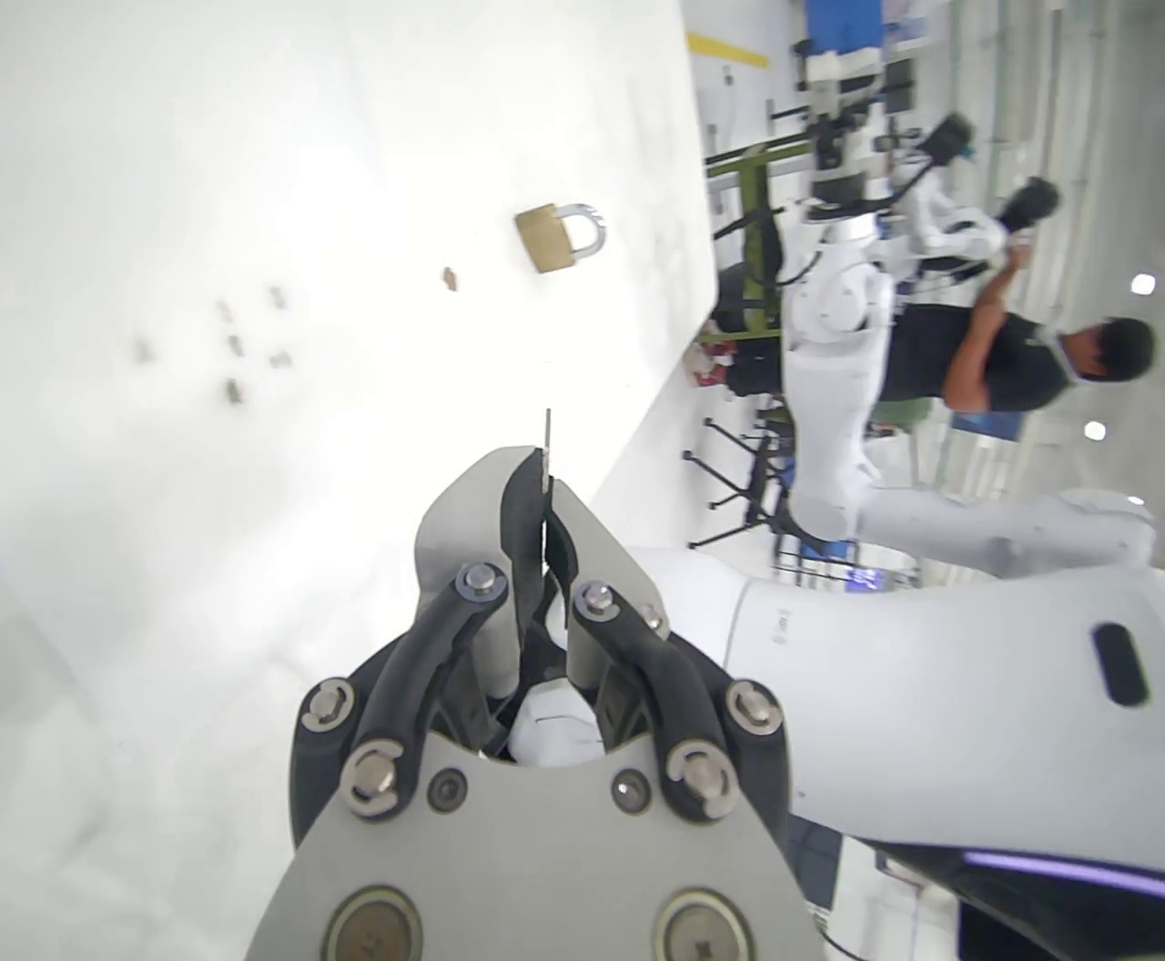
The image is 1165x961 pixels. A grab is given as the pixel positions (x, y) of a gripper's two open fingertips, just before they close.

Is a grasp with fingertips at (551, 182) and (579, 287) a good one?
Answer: Yes

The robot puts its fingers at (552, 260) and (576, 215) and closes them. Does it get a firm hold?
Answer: Yes

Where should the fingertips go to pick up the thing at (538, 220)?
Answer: [[552, 194], [575, 279]]

